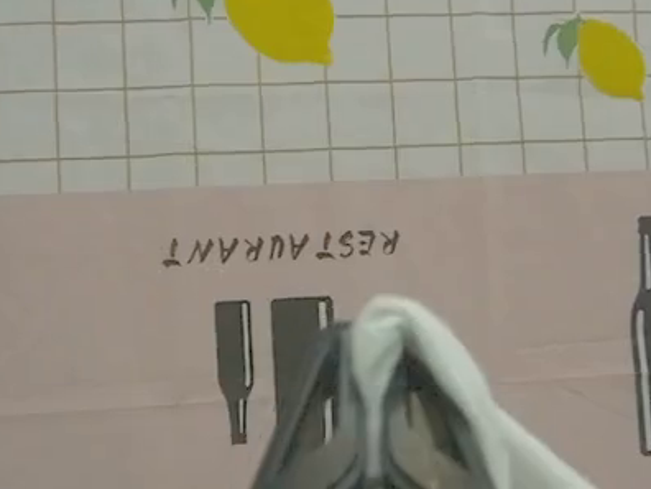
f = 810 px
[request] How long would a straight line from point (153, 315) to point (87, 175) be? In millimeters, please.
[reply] 115 millimetres
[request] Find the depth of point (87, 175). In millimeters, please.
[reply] 597 millimetres
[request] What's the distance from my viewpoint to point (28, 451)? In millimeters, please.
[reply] 571 millimetres
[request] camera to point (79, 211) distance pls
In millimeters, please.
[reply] 592 millimetres
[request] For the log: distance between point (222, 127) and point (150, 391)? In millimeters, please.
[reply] 201 millimetres
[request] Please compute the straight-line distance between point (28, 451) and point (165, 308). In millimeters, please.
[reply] 142 millimetres
